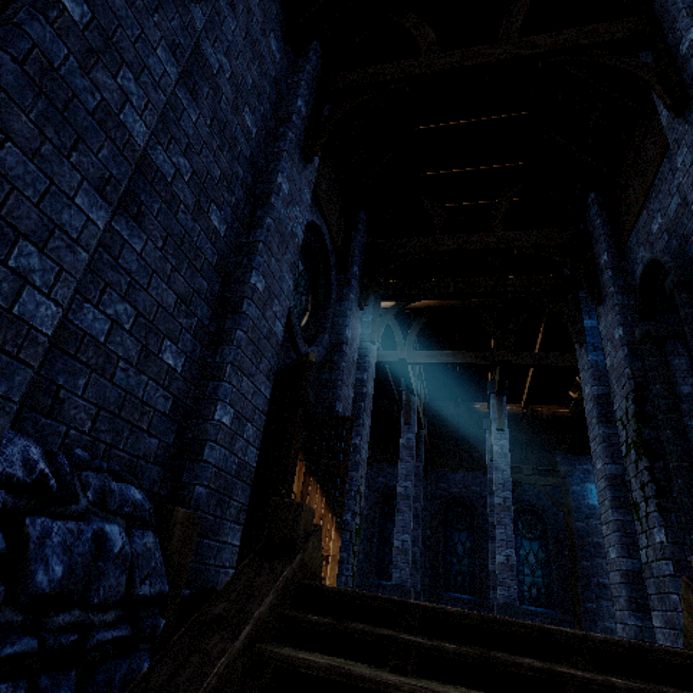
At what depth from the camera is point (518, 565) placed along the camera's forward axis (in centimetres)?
2155

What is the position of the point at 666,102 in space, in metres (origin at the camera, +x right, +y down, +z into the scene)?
(3.53, -2.73, 5.26)

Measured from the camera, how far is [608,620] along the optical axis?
19821 mm

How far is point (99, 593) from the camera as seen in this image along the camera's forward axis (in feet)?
8.04

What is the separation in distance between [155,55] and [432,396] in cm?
2146

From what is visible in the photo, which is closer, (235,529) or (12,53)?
(12,53)

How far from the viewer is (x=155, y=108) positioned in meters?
3.11

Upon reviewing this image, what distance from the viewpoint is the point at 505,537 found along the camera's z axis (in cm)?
1479

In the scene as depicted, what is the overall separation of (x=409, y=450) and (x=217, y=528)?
42.5ft

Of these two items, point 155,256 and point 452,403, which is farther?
point 452,403

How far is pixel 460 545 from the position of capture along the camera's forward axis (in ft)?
73.2

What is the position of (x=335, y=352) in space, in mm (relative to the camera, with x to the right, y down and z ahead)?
(-238, 88, 8614)

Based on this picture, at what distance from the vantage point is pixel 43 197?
2.25m

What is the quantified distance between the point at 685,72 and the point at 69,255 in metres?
6.44

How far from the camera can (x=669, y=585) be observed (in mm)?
6241

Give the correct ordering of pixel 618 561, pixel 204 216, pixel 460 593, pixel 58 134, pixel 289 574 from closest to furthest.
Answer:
1. pixel 58 134
2. pixel 289 574
3. pixel 204 216
4. pixel 618 561
5. pixel 460 593

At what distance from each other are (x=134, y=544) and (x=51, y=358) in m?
1.26

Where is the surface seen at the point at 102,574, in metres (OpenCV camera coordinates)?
(-1.33, 1.23, 2.49)

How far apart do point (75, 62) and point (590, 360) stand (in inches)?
389

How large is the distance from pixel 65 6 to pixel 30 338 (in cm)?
187

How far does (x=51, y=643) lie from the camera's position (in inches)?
82.9

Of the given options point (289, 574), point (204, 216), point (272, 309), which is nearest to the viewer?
point (289, 574)

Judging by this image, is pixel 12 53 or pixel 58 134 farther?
pixel 58 134
